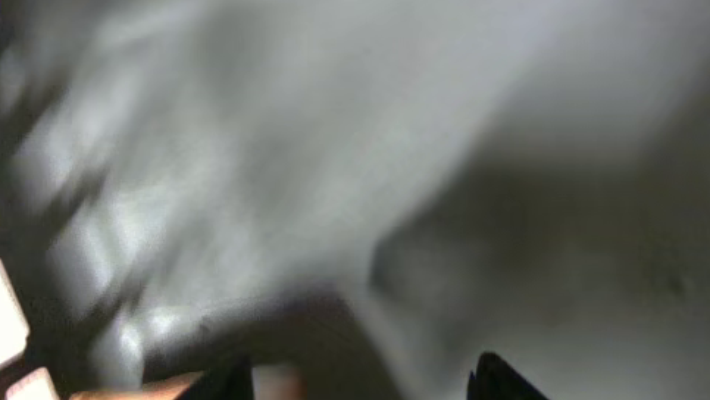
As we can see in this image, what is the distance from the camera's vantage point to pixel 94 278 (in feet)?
0.490

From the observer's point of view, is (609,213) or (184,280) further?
(184,280)

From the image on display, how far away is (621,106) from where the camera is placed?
0.373 ft

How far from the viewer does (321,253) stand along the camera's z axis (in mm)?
135

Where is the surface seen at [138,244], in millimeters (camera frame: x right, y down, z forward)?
(-66, 14, 145)

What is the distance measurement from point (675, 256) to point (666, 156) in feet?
0.085

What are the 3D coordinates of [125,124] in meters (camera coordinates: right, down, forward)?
(-0.065, -0.022, 0.136)

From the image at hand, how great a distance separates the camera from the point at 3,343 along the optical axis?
132mm

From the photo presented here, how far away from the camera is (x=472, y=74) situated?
0.117 metres

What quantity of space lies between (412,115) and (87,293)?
0.378 feet

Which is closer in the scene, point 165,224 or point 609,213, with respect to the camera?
point 609,213

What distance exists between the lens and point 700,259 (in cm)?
11.8

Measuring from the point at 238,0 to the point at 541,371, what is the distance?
12.9cm

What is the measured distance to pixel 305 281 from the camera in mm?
138

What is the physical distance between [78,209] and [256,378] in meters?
0.076

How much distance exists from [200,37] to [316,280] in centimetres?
7.3

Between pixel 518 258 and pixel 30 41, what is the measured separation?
5.68 inches

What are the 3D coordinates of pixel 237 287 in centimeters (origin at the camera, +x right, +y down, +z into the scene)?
(-3.5, 2.6, 14.2)

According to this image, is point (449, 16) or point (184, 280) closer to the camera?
point (449, 16)

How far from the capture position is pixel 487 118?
0.391 ft

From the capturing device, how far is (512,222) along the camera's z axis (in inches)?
4.89
